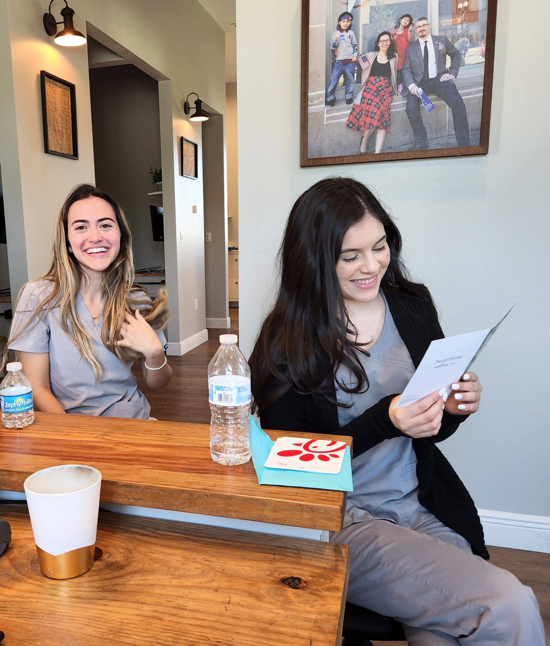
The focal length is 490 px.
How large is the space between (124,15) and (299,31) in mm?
2928

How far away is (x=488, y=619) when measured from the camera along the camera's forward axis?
77cm

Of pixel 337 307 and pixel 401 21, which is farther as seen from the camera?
pixel 401 21

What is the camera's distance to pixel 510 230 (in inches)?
67.6

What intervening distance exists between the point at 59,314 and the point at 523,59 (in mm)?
1680

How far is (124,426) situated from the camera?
1011 millimetres

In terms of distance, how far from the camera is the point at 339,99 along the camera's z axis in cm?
173

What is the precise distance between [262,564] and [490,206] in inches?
58.2

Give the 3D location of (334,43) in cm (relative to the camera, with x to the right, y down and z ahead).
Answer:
(20, -96, 170)

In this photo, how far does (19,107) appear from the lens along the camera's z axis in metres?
2.91

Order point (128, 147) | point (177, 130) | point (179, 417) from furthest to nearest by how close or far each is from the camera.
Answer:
point (128, 147)
point (177, 130)
point (179, 417)

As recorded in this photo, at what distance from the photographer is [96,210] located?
58.3 inches

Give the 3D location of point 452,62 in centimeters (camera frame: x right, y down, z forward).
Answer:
(58, -85, 161)

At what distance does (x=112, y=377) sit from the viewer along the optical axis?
148 cm

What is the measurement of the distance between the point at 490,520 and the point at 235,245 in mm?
7218

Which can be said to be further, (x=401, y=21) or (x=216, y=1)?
(x=216, y=1)

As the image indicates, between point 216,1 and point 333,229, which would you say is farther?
point 216,1

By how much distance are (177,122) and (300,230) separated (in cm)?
415

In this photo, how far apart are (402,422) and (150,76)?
5926 mm

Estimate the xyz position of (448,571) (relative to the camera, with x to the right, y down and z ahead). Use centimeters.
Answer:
(29, 42, 83)

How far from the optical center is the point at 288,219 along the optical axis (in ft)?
4.15

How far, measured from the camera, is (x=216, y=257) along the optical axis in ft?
20.3

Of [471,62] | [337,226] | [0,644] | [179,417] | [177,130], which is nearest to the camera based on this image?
[0,644]
